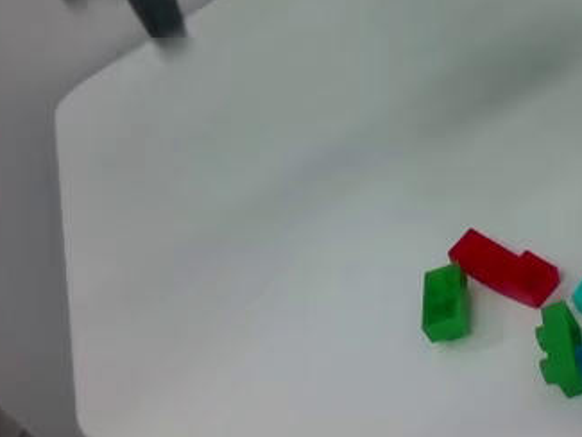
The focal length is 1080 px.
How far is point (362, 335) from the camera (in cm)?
45.6
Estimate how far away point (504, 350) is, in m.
0.411
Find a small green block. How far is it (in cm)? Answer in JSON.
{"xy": [445, 285], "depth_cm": 43.7}
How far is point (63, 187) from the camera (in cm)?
70.4
